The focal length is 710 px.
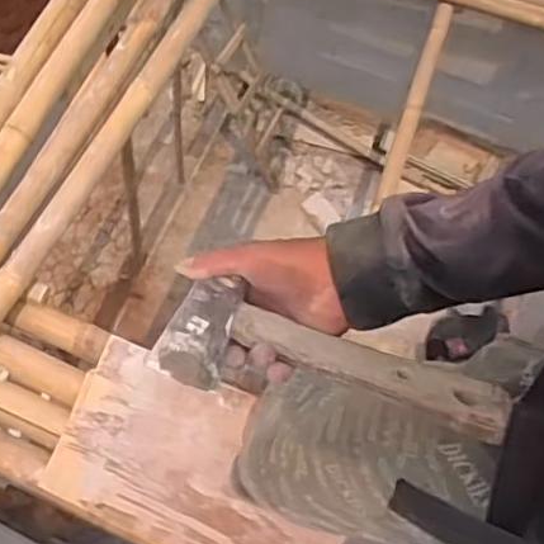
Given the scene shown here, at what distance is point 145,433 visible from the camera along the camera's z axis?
1271 mm

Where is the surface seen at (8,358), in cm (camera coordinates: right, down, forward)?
(-49.9, 16.5, 130.0)

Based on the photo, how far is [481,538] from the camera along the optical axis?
0.482 metres

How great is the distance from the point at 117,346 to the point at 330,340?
0.870 m

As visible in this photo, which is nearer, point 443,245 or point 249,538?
point 443,245

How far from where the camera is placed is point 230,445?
129.9 cm

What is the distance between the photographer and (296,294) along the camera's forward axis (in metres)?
0.532

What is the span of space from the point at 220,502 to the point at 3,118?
87.8 centimetres

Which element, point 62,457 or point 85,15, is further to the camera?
point 85,15

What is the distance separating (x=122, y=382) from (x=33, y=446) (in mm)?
193

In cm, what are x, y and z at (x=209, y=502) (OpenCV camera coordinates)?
(-11.1, 38.6, 123.9)

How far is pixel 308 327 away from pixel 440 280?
0.335ft

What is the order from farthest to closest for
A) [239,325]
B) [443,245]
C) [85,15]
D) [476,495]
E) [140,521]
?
[85,15]
[140,521]
[476,495]
[239,325]
[443,245]

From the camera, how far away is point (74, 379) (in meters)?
1.325

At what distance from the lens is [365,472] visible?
2.177 feet

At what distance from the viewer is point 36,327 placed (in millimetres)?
1346

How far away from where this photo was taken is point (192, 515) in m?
1.228

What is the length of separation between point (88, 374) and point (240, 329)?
0.840 m

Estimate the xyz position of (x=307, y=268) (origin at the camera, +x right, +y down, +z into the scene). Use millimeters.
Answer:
(23, -4, 517)

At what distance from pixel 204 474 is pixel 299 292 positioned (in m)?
0.814

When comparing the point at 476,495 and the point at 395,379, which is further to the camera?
the point at 476,495

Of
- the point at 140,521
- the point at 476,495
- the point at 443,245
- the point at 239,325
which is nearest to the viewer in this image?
the point at 443,245

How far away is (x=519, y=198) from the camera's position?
447 millimetres
